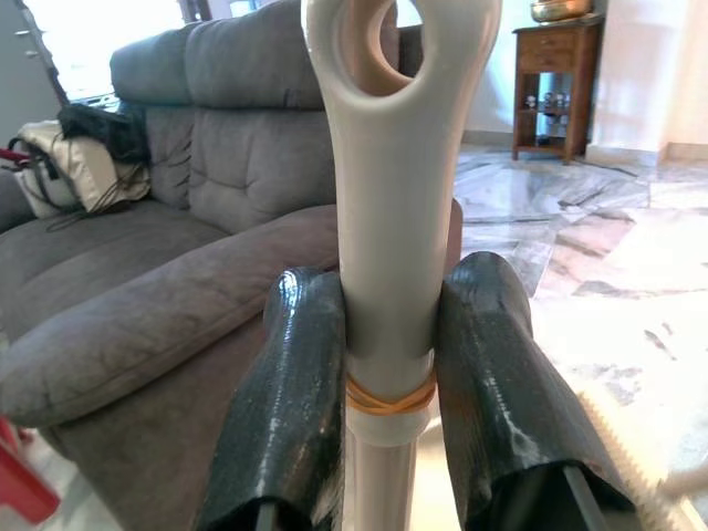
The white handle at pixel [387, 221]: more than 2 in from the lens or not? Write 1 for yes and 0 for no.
1
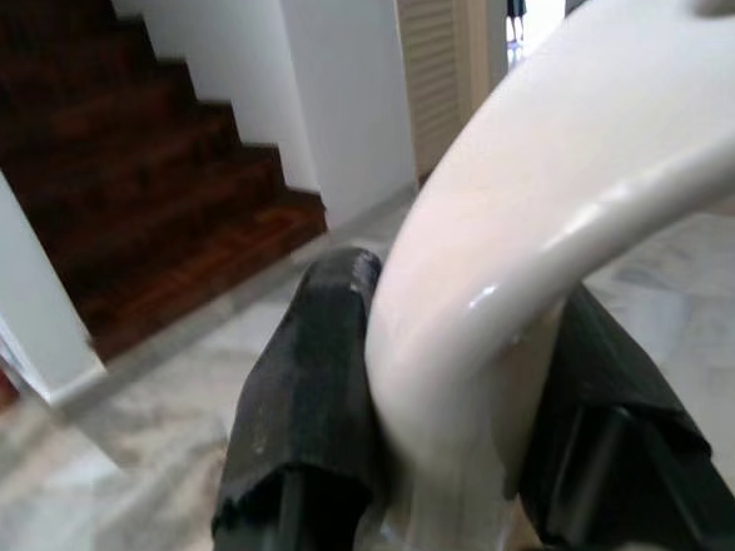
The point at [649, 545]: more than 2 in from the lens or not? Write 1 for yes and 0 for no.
1
